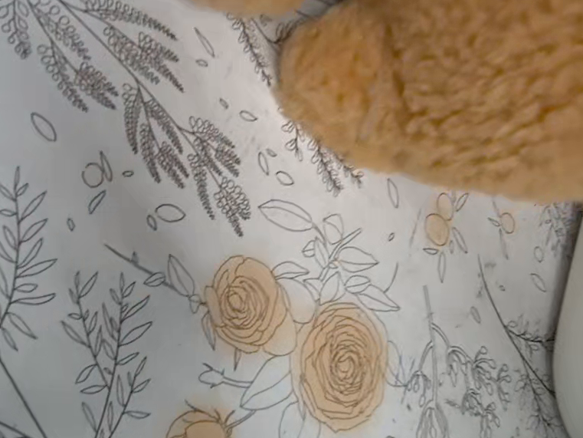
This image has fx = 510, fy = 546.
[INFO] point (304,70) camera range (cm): 15.8
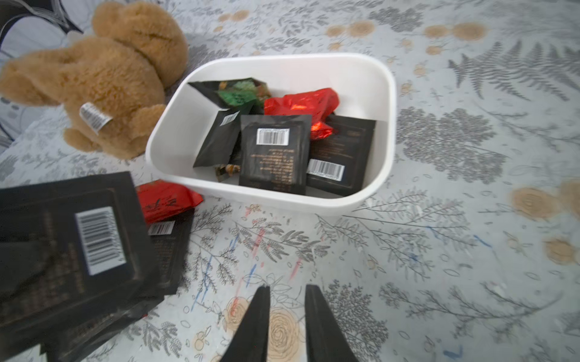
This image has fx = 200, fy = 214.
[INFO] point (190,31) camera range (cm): 44.7
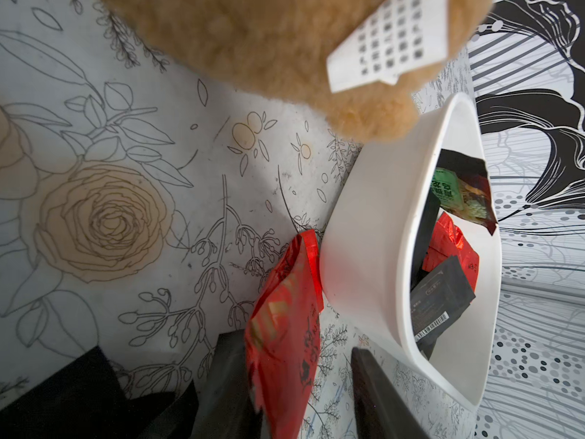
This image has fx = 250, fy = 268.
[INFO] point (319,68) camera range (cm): 6.1
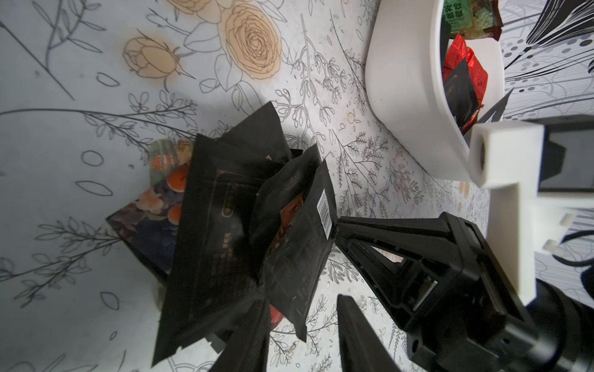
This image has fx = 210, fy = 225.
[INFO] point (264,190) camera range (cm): 9.7
